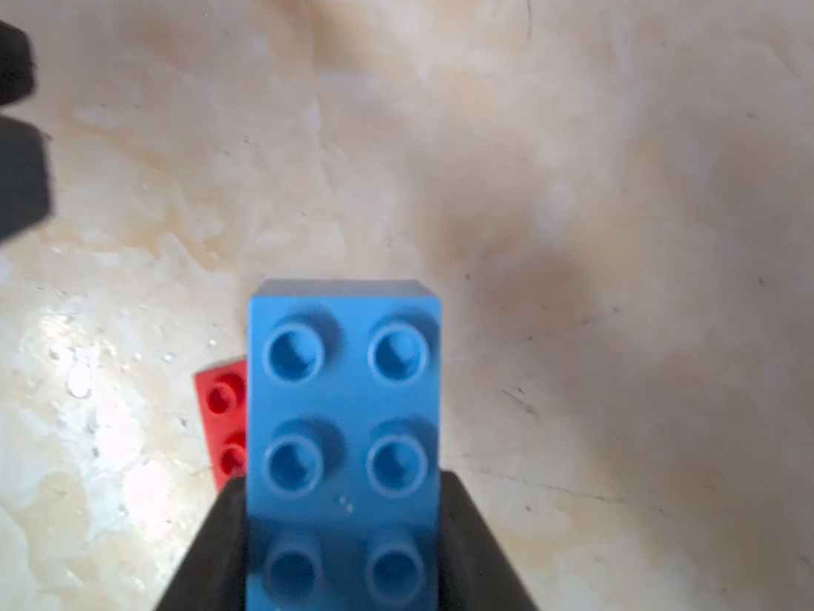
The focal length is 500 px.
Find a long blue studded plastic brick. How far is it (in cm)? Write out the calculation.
Location: (344, 342)
Endpoints: (247, 481), (439, 482)
Apparent span = sqrt((439 - 247)**2 + (482 - 481)**2) = 192 px
Actual span ~ 3.2 cm
Distance from the camera = focal length * actual span / apparent span = 500 * 3.2 / 192 = 8.3 cm
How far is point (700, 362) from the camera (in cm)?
18.2
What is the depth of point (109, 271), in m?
0.185
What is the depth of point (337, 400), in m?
0.084
